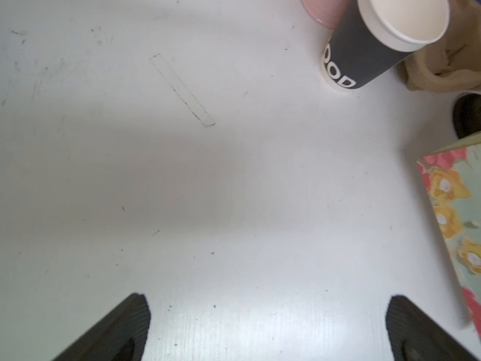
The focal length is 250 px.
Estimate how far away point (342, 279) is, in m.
0.267
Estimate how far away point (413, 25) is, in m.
0.209
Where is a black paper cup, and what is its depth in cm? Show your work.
Pixel: (395, 19)
Edge pixels: (348, 7), (425, 45)
Span in pixels = √((425 − 348)² + (45 − 7)²) = 86 px
Actual span ≈ 7.5 cm
Distance from the camera = focal length × actual span ÷ span in pixels = 250 × 7.5 ÷ 86 = 21.8 cm
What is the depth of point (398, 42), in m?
0.209
